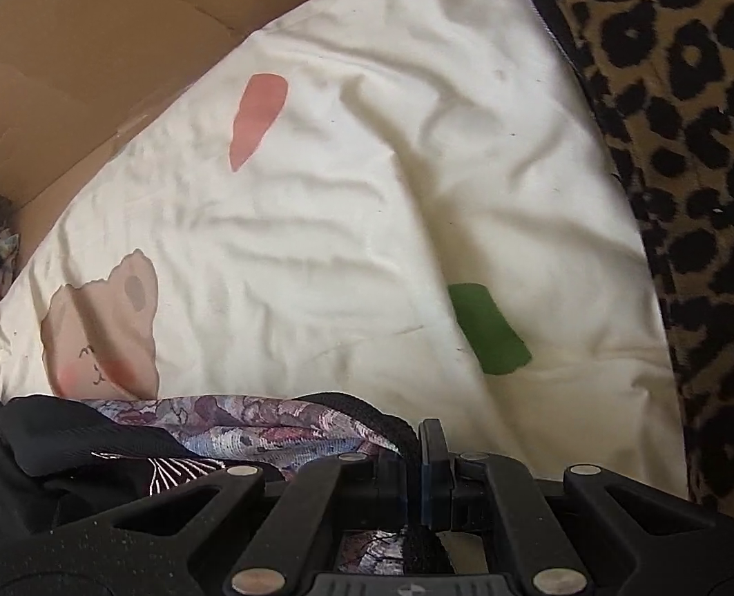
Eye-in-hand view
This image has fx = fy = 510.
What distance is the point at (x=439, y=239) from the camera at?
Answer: Approx. 9.3 in
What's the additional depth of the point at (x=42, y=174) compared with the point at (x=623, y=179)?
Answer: Approx. 16.6 in
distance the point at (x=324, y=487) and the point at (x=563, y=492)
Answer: Approx. 1.6 in
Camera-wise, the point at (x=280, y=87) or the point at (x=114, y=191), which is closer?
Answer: The point at (x=280, y=87)
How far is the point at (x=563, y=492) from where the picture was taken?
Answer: Approx. 3.2 in
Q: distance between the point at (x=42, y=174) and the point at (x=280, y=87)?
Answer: Approx. 17.9 in
